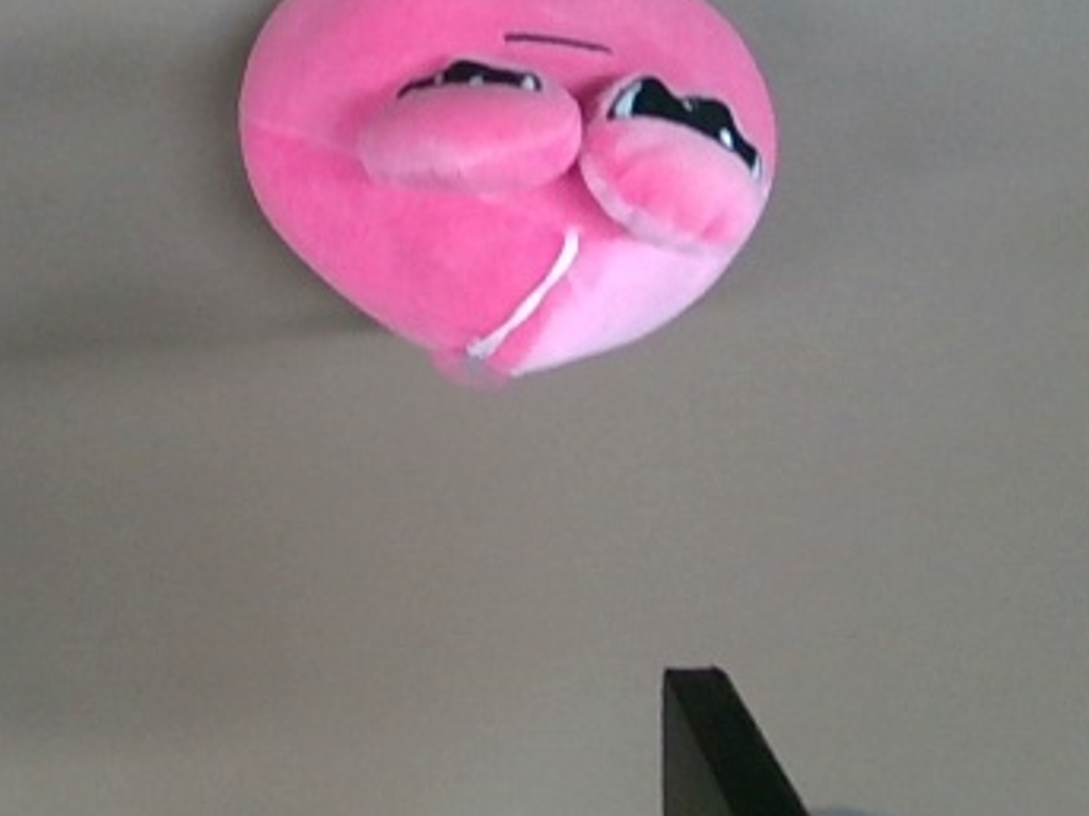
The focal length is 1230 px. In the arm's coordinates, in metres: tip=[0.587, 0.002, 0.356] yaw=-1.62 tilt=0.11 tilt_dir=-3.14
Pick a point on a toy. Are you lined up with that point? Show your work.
Toy: pixel (512, 131)
Spot straight below the gripper: (336, 252)
Error right in the image ≈ 0.049 m
Error up in the image ≈ 0.051 m
Image right, in the arm's axes = (cos(yaw), sin(yaw)) = (cos(-1.62), sin(-1.62)) = (-0.049, -0.999)
Image up, in the arm's axes = (-sin(yaw), cos(yaw)) = (0.999, -0.049)
Move = error right · image right + error up · image up = 0.049 · (-0.049, -0.999) + 0.051 · (0.999, -0.049) = (0.049, -0.051) m
Goal = tip + move = (0.587, 0.002) + (0.049, -0.051) = (0.636, -0.049) m
Length of the move = √(0.049² + (-0.051)²) = 0.071 m
Lined up (within 0.02 m)? 0.071 ≥ 0.02, so no
